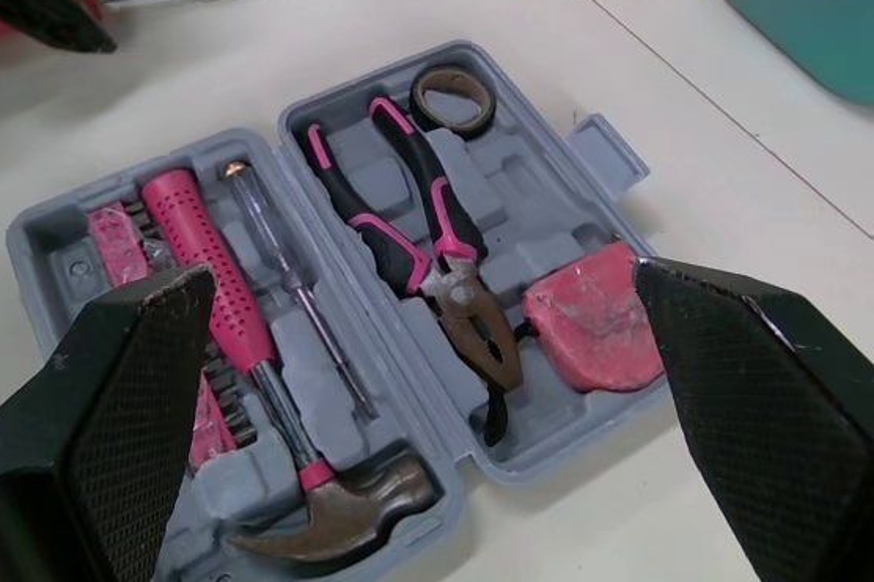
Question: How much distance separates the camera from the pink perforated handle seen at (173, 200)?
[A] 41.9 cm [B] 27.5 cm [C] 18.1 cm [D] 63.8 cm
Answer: B

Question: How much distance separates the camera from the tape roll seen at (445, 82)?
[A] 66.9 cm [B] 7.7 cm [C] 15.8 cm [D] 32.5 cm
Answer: D

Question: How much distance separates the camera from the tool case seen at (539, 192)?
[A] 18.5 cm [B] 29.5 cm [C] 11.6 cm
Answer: B

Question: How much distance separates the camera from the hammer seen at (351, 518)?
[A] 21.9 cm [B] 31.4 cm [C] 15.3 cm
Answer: A

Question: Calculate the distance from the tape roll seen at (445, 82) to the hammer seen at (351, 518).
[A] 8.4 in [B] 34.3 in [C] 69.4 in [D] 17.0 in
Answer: A

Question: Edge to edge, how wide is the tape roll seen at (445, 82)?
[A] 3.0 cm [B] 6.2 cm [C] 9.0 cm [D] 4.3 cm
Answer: D

